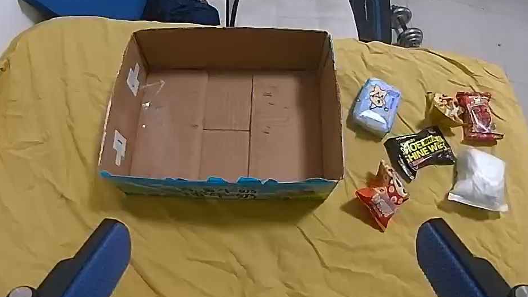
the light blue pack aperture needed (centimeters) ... 8
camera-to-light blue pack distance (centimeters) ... 59
